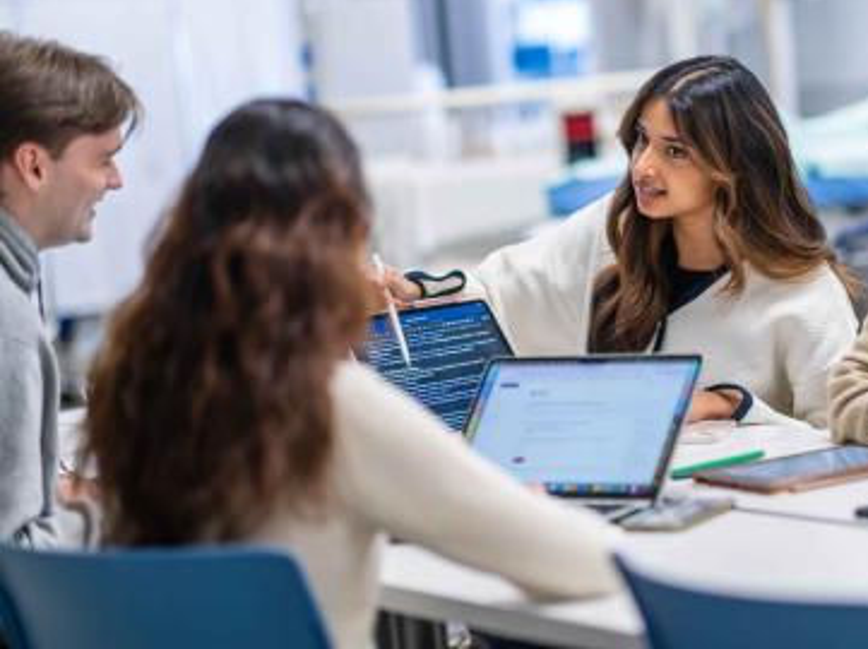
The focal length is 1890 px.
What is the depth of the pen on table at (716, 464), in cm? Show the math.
Opposite edges: (669, 475), (764, 453)
Real size ≈ 13.4 cm
Size in the image = √((764 − 669)² + (475 − 453)²) = 98 px
Depth = focal length × real size / size in the image = 1890 × 13.4 / 98 = 258.4 cm
